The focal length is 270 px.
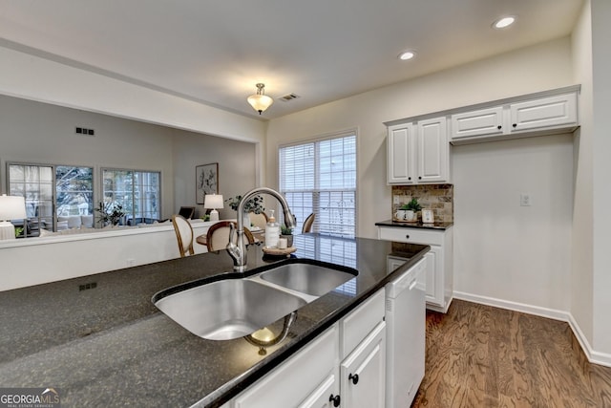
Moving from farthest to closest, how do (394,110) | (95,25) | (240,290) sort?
(394,110) → (95,25) → (240,290)

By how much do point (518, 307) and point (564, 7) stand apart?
9.20 ft

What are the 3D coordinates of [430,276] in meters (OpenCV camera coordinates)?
(1.30, 0.76, 2.84)

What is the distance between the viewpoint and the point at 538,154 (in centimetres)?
279

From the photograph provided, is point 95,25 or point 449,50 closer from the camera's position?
point 95,25

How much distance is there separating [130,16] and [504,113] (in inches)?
140

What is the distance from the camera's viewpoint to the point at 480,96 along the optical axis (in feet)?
10.1

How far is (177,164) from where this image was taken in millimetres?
7684

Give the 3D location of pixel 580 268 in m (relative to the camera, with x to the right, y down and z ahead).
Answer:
(2.39, 0.56, 2.37)

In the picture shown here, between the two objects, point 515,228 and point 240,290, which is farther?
point 515,228

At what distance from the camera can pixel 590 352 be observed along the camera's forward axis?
206 centimetres

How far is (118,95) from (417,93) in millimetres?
3811

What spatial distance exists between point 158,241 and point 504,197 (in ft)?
14.8

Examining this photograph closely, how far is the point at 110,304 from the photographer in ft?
2.97

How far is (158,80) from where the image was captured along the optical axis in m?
3.55

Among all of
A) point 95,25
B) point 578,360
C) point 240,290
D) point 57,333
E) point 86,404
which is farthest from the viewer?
point 95,25

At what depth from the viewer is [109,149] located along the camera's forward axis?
655cm

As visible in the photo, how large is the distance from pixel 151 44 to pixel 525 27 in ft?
11.7

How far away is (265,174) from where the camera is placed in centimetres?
538

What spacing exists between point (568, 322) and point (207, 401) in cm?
357

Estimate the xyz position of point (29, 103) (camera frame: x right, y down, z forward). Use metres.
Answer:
(-5.54, -2.01, 5.45)

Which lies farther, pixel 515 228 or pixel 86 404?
pixel 515 228

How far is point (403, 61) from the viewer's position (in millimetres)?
3105
